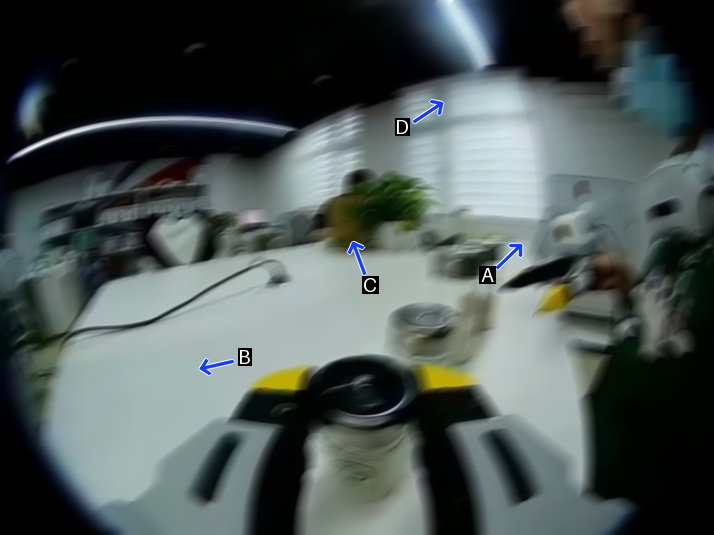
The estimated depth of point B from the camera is 0.2 metres.
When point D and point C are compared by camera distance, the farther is point D.
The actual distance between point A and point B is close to 1.6 metres.
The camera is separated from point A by 1.3 metres.
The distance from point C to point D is 2.3 metres.
